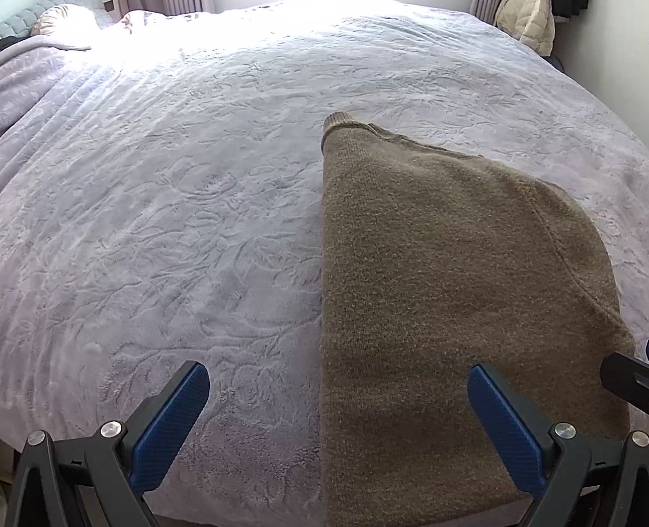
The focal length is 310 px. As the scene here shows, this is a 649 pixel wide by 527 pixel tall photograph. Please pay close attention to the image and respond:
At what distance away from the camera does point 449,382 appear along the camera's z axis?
0.137m

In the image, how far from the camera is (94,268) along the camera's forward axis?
0.757ft

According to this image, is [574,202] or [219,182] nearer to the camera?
[574,202]

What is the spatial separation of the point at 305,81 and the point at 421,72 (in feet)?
0.661

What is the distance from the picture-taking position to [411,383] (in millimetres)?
138

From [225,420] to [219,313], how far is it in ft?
0.240

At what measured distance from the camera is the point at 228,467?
5.96 inches

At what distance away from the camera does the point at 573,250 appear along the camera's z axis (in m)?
0.160

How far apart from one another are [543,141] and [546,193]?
259mm

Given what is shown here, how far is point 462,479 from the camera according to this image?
4.60 inches

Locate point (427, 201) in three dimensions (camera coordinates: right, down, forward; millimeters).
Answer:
(64, -39, 183)

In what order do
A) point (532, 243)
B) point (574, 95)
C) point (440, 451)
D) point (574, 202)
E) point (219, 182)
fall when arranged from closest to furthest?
point (440, 451), point (532, 243), point (574, 202), point (219, 182), point (574, 95)

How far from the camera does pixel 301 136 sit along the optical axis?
339 mm

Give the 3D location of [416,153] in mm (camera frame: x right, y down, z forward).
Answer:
(71, -86, 224)

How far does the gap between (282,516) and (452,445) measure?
113 millimetres

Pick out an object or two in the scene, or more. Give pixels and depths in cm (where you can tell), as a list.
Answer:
- ribbed cuff (337, 120)
- lavender embossed bedspread (132, 211): 27.5 cm

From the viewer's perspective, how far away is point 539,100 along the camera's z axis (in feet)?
1.365

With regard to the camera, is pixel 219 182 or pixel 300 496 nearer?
pixel 300 496
